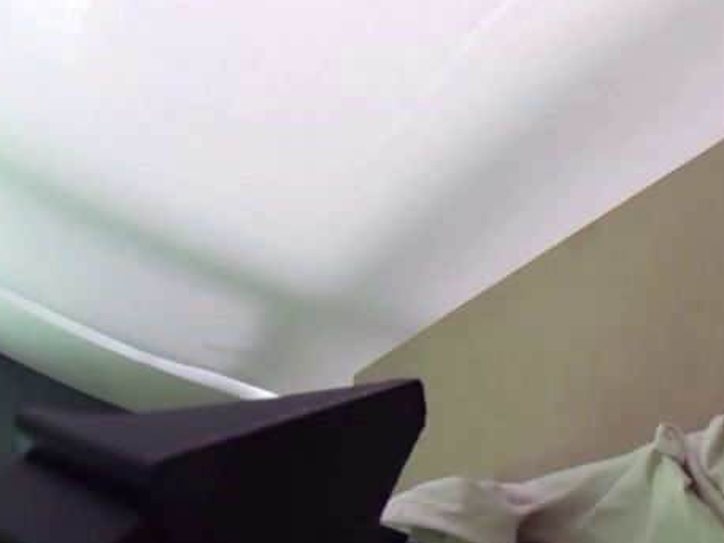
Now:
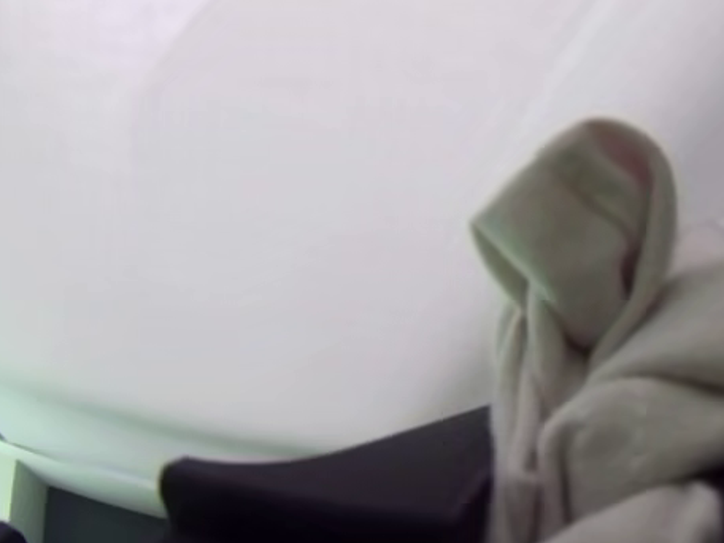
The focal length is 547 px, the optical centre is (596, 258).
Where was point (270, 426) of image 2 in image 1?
[211, 199]
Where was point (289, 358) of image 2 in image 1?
[285, 75]
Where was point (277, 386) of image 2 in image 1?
[248, 125]
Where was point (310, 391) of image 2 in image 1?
[284, 140]
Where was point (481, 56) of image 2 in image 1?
out of view
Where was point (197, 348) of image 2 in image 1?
[181, 43]
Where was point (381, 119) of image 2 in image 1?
out of view
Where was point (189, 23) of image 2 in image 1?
out of view
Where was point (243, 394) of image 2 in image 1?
[201, 135]
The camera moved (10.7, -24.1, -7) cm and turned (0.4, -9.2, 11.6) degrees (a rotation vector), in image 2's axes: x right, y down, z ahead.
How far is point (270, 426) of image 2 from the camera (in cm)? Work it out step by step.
In image 1: (211, 199)
Lens distortion: too large to triangulate
Depth by eye ≈ 70.9 cm
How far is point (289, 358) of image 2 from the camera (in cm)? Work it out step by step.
In image 1: (285, 75)
Lens distortion: too large to triangulate
Depth by eye ≈ 57.6 cm
